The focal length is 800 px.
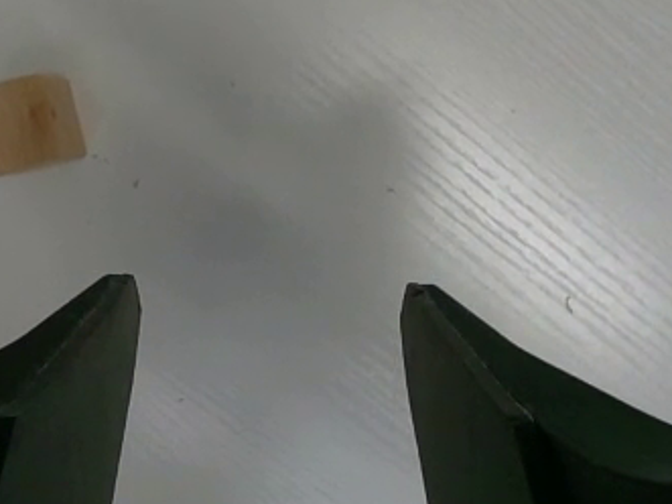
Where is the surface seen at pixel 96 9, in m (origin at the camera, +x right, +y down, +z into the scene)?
(-0.086, -0.087, 0.276)

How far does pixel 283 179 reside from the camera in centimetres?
28.4

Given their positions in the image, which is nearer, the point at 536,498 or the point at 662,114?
the point at 536,498

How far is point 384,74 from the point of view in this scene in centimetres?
27.6

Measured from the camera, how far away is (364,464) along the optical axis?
0.981 feet

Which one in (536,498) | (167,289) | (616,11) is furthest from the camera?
(167,289)

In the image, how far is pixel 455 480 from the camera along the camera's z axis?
0.109m

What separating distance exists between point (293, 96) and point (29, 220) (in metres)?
0.108

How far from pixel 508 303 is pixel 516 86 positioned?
0.249 feet

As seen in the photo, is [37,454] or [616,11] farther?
[616,11]

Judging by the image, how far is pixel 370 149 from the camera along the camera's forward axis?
0.281 meters

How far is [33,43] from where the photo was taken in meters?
0.279

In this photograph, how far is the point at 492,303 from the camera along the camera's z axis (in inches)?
11.33

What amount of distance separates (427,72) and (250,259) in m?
0.091

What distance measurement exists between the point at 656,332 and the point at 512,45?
4.37 inches

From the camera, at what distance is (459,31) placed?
0.897 ft

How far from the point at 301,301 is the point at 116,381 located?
0.525 feet

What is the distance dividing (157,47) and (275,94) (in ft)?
0.150

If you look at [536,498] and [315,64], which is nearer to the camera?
[536,498]

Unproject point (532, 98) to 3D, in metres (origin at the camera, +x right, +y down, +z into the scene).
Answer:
(0.067, -0.053, 0.276)

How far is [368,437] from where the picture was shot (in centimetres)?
29.7

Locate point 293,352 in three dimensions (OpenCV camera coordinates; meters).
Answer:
(-0.016, 0.036, 0.293)

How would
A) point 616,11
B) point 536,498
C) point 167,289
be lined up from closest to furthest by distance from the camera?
point 536,498
point 616,11
point 167,289
